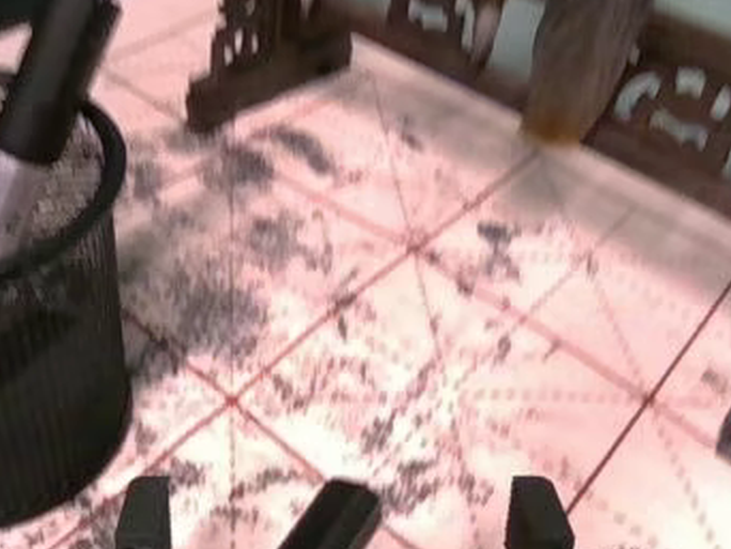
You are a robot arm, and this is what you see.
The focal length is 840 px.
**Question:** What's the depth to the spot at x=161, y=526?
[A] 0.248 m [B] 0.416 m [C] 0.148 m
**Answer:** [C]

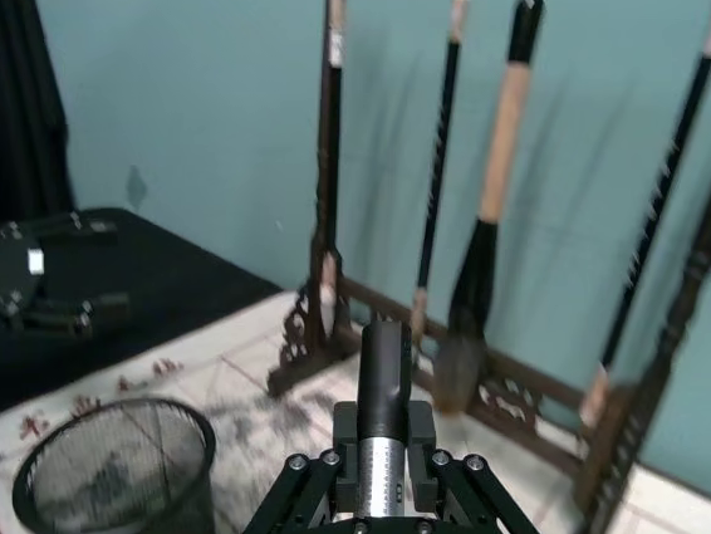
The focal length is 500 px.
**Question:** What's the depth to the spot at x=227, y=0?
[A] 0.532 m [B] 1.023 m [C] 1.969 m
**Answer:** [A]

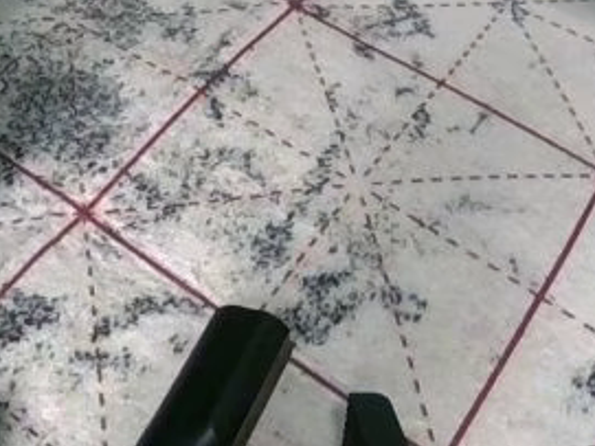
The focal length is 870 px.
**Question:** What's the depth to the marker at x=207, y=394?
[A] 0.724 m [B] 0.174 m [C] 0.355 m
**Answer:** [B]

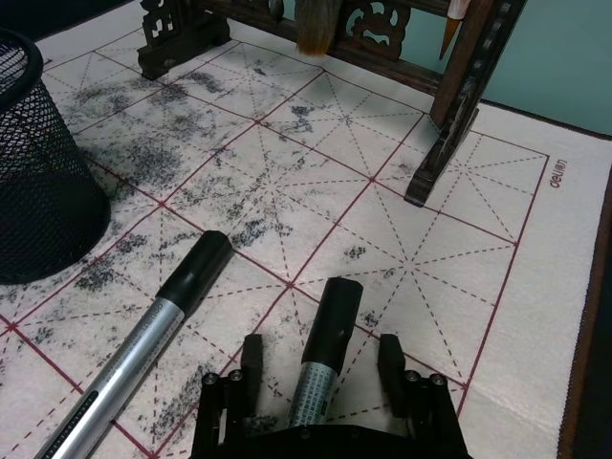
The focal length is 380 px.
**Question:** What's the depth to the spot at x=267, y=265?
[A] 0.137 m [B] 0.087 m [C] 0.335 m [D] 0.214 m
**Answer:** [D]

